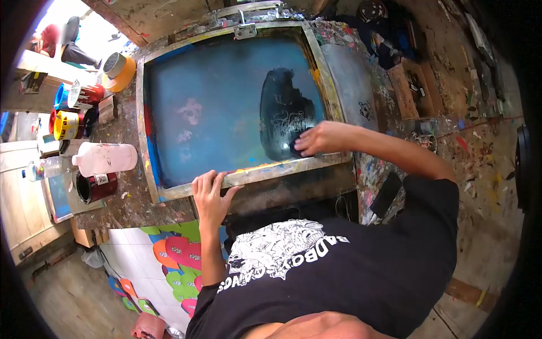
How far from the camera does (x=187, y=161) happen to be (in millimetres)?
435

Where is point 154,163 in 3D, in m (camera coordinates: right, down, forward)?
(-0.299, -0.013, 0.400)

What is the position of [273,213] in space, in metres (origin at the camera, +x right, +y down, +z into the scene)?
(0.030, 0.151, 0.570)

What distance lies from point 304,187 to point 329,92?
0.278m

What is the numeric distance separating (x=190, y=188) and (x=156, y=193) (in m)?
0.107

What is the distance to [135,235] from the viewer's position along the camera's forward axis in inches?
40.61

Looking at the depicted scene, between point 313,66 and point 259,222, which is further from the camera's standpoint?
point 259,222

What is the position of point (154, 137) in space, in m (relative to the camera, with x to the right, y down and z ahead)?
(-0.314, -0.088, 0.417)

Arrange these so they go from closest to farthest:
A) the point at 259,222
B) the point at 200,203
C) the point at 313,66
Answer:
the point at 200,203 → the point at 313,66 → the point at 259,222

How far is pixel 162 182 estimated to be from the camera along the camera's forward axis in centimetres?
43.5

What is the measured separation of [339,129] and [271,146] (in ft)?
0.596

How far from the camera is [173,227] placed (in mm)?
1078

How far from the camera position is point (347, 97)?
18.12 inches

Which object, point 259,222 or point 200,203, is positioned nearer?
point 200,203

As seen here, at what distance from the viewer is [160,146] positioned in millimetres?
424

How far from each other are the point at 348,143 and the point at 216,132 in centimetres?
32.2

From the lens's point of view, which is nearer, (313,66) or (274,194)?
(313,66)

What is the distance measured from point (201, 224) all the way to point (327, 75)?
1.662 feet

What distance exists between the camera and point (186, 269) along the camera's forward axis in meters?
1.092

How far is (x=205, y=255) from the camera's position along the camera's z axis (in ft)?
1.261

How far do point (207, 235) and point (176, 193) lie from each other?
0.135m

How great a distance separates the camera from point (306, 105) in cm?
44.2

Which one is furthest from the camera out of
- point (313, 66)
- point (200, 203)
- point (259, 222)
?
point (259, 222)
